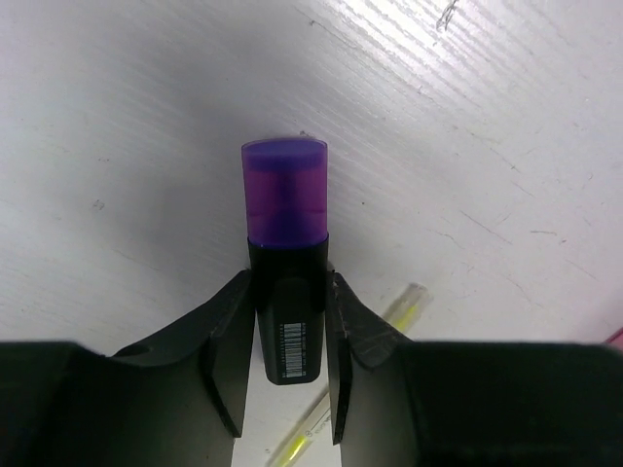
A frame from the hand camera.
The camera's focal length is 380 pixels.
hmm, the thin yellow stick seen at (404, 306)... left of my hand or right? Answer in JSON.
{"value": "right"}
Please report the distance between the fingertips and the purple marker seen at (285, 194). (in centimetres) Answer in JSON.
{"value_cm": 4.4}
